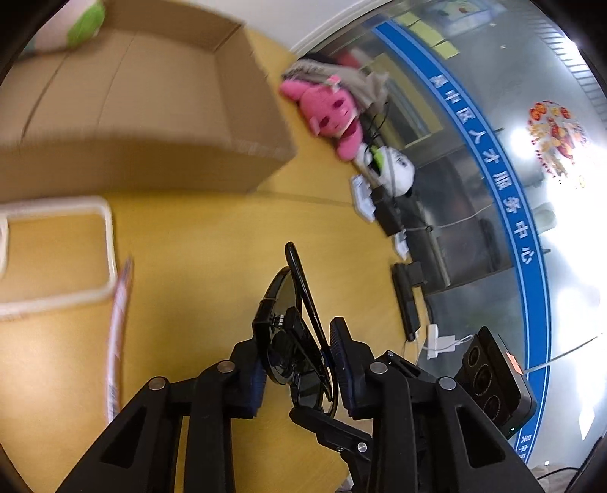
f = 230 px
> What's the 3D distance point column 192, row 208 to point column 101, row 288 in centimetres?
11.1 centimeters.
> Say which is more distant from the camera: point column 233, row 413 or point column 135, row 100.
Point column 135, row 100.
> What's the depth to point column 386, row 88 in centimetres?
63.8 centimeters.
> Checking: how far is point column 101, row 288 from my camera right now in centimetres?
11.8 centimeters.
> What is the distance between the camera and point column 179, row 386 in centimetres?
6.8 centimeters.
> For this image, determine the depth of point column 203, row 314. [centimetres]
17.6 centimeters.
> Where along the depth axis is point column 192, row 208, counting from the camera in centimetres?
19.6 centimeters.
